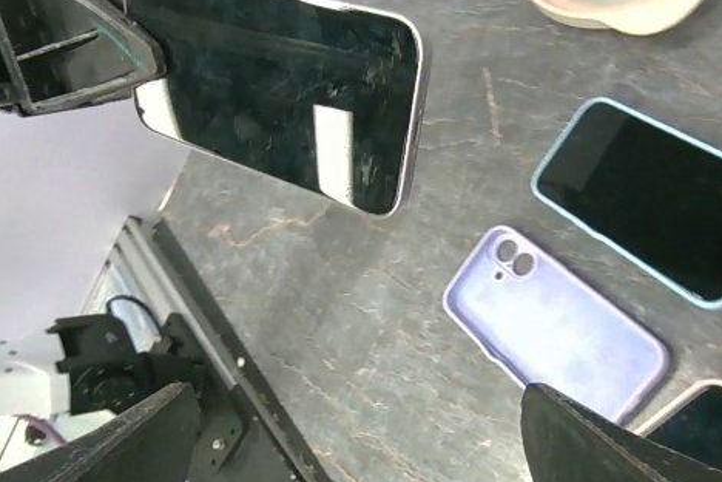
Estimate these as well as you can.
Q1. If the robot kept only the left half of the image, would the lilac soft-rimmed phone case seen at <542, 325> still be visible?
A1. No.

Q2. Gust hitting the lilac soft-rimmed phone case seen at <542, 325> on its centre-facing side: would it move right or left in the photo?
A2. Right.

